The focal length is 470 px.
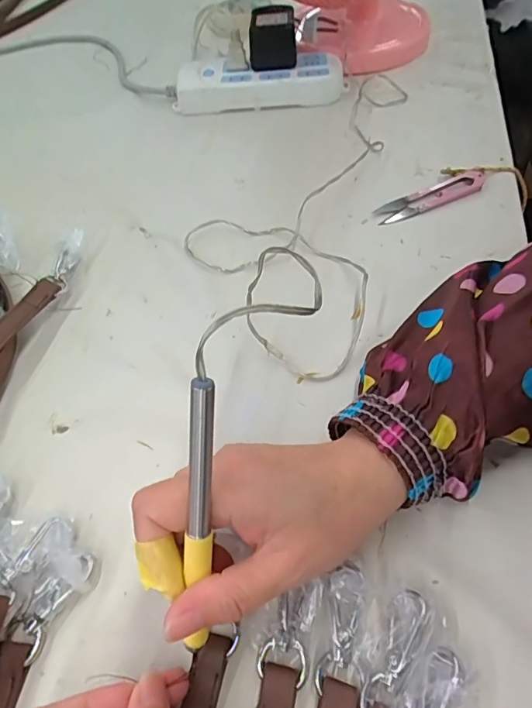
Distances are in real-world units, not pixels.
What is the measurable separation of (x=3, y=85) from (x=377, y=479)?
65.5 cm

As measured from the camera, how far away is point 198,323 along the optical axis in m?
0.350

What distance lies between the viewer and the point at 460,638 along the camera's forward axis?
220 mm

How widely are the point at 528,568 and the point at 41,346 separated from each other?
336mm

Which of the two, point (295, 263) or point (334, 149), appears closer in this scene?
point (295, 263)

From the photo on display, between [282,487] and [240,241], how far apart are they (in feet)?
0.825

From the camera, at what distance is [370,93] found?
20.75 inches

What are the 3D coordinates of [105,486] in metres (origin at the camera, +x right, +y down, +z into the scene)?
(-0.095, 0.078, 0.279)

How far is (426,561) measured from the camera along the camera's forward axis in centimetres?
24.1

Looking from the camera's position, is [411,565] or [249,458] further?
[411,565]

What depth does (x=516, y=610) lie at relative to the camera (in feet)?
0.737

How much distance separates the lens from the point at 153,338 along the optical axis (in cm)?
34.3

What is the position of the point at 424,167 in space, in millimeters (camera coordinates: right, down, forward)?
(147, -173, 439)

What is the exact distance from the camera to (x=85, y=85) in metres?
0.598

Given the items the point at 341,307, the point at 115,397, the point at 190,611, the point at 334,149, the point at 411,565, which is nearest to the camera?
the point at 190,611

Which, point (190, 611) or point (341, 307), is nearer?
point (190, 611)

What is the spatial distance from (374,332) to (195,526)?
195 millimetres

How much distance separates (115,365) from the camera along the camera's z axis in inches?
13.00

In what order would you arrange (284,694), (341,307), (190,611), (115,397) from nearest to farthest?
(190,611), (284,694), (115,397), (341,307)

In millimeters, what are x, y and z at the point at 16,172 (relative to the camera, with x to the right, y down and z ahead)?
(-259, -189, 492)

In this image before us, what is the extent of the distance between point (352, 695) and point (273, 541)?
0.078m

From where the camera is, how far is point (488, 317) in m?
0.253

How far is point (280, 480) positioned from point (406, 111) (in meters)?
0.455
